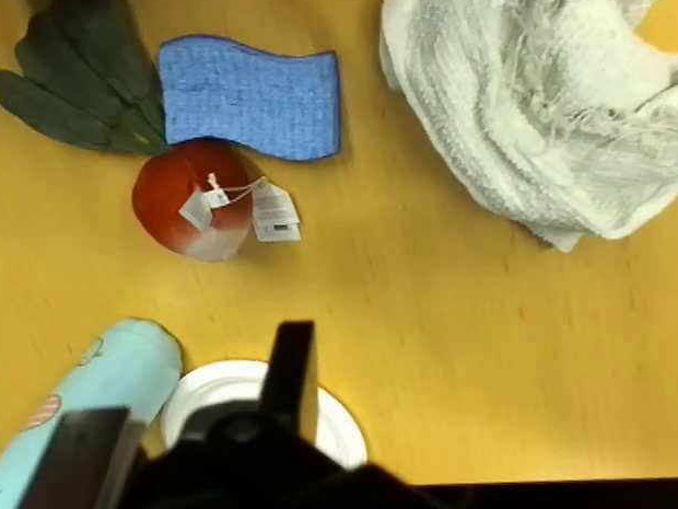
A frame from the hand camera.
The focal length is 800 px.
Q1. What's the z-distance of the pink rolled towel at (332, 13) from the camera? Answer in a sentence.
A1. I don't see the pink rolled towel anywhere in the frame.

Q2. Find the dark green leaves. Give the pixel, then the depth in m.
A2. (84, 73), 0.528m

Q3. Point to the wavy-edged blue cloth, then give the depth in m.
A3. (252, 97), 0.508m

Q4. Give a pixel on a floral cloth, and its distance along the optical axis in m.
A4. I can't spot any floral cloth.

